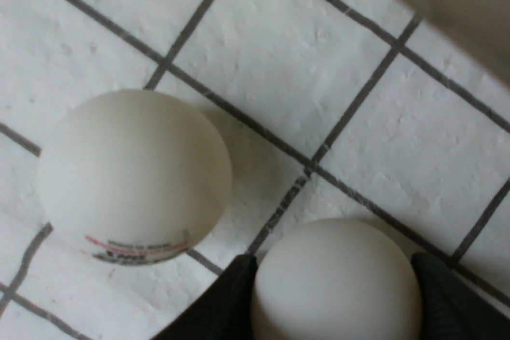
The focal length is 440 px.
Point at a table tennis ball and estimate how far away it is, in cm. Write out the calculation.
Location: (136, 168)
Endpoints: (134, 90), (134, 264)
Apparent size = 264 − 90 = 174 px
Real size ≈ 3.8 cm
Depth = focal length × real size ÷ apparent size = 440 × 3.8 ÷ 174 = 9.6 cm
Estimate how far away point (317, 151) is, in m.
0.12
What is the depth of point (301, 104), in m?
0.12
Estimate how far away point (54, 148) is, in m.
0.09
